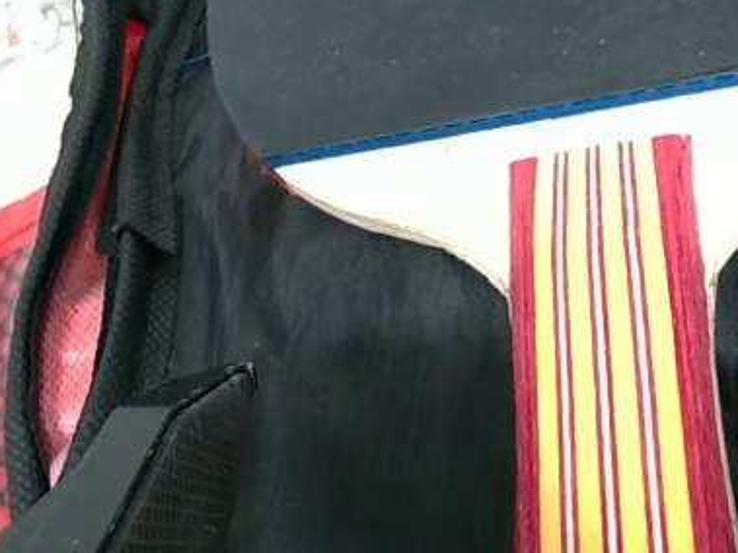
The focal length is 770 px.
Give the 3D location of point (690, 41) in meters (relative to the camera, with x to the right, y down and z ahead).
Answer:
(0.048, -0.035, 0.113)

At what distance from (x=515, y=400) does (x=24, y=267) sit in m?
0.097

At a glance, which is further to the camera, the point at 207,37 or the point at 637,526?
the point at 207,37

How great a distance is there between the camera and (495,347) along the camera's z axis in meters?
0.112

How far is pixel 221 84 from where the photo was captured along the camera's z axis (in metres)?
0.146

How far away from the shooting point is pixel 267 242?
136 mm

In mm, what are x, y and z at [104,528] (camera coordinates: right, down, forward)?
(-22, 21, 64)

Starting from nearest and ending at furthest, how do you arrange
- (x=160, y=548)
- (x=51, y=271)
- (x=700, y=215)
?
(x=160, y=548) < (x=700, y=215) < (x=51, y=271)

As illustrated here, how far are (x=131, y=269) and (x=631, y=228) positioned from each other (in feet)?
0.278

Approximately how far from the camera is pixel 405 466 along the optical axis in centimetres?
10.9

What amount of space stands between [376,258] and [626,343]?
4.5 cm

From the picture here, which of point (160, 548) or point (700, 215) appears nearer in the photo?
point (160, 548)

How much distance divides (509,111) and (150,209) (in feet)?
0.221

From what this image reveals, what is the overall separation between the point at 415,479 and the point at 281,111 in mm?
69

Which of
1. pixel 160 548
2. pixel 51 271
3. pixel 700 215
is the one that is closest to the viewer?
pixel 160 548

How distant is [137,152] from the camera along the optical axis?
5.94 inches

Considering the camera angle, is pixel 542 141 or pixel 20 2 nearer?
pixel 542 141

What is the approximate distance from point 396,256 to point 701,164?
0.047m

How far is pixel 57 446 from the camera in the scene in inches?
5.05

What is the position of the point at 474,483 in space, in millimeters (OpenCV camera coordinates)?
(14, 28, 103)

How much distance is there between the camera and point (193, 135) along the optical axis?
0.156 metres

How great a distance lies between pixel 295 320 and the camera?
12.6 cm

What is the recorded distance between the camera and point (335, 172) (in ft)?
0.420
